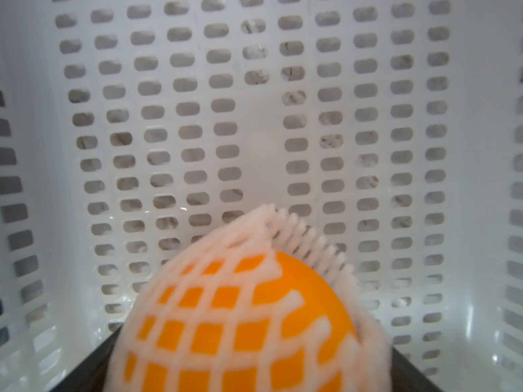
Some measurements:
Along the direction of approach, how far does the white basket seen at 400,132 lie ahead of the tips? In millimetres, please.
That'd be 42 mm.
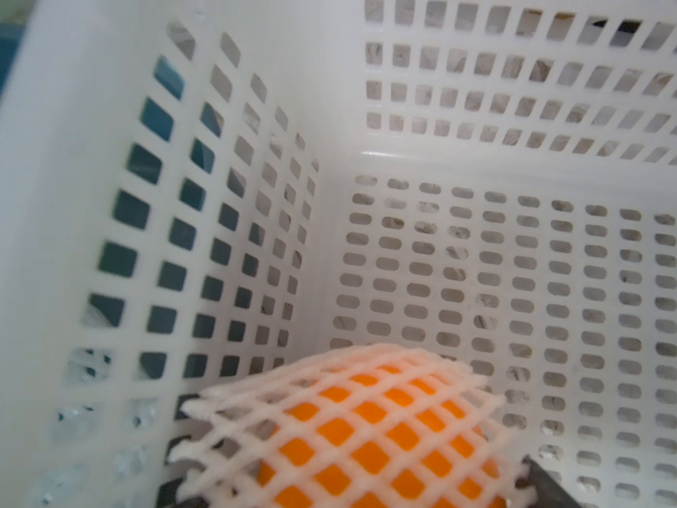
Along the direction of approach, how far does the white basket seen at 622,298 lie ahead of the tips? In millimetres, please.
That'd be 70 mm.
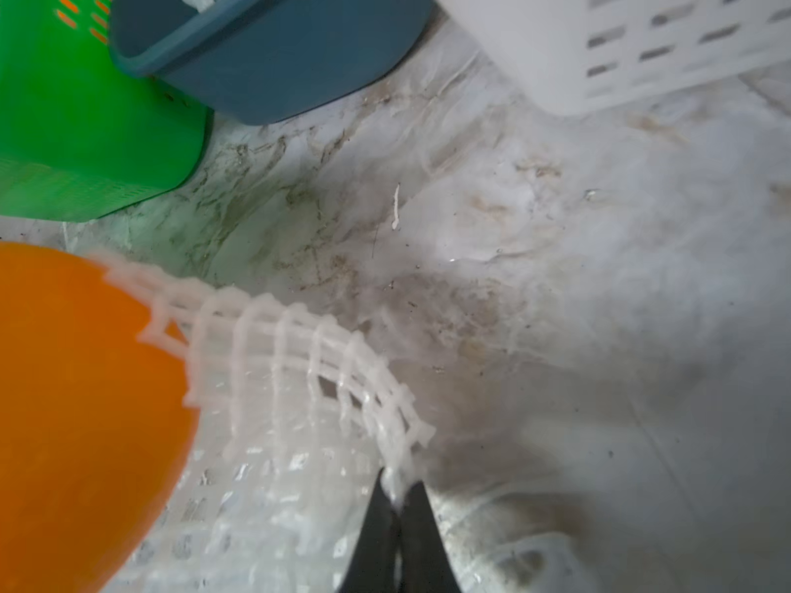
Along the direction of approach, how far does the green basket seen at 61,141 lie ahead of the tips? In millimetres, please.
That'd be 115 mm.
